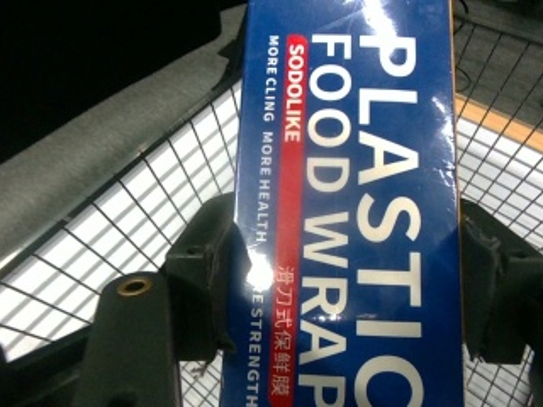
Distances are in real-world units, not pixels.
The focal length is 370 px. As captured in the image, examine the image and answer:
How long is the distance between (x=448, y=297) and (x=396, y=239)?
0.56 inches

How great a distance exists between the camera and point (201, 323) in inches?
2.59

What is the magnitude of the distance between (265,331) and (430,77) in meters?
0.061

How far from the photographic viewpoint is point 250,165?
0.250 ft

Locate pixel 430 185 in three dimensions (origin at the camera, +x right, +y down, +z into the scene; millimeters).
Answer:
(31, -4, 71)

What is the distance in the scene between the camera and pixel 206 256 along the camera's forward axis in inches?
2.51

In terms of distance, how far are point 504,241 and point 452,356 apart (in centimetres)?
2.3

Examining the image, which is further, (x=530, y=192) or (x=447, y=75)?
(x=530, y=192)

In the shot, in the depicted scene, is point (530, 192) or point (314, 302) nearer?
point (314, 302)

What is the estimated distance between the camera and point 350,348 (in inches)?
2.59

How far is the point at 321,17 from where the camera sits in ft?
0.267

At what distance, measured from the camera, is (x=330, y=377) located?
0.214 feet

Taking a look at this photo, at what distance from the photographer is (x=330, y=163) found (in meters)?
0.074

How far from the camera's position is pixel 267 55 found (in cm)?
8.1

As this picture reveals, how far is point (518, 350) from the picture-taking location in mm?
63

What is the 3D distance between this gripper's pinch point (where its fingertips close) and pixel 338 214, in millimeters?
40

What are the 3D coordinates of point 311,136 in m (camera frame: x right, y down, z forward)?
(0.008, -0.014, 0.076)

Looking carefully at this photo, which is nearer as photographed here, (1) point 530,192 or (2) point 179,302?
(2) point 179,302

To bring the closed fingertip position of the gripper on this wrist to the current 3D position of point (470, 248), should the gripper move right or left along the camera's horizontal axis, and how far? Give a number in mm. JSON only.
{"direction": "right", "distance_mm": 20}

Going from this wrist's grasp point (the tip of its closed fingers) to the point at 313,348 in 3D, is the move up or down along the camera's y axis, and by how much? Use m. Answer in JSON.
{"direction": "down", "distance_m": 0.020}

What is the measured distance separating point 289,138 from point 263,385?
0.157ft

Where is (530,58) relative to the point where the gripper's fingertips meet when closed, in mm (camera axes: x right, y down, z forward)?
(909, -527, 1131)

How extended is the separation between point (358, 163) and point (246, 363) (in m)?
0.044

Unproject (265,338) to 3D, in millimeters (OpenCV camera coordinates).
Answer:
(-1, 25, 69)
